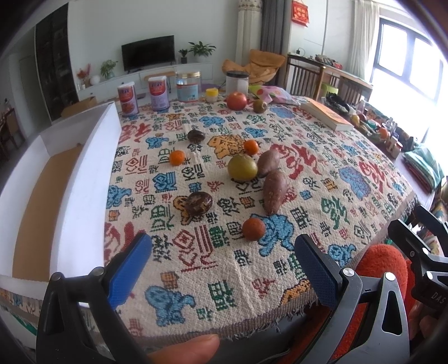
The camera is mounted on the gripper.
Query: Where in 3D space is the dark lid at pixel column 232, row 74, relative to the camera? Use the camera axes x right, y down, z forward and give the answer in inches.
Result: 1.5, -15.7, 20.8
